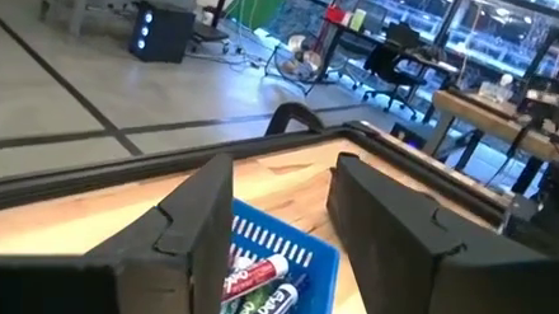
* **the blue basket at pixel (264, 238) distance (gripper tips):** 10.5in
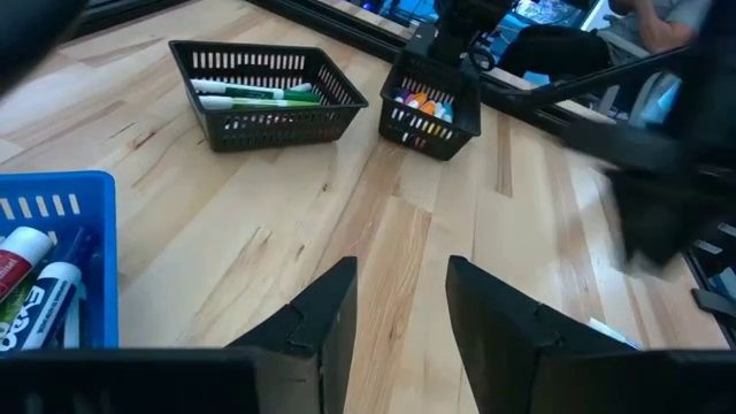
* **the blue basket at pixel (75, 194) distance (gripper tips):** 8.0in
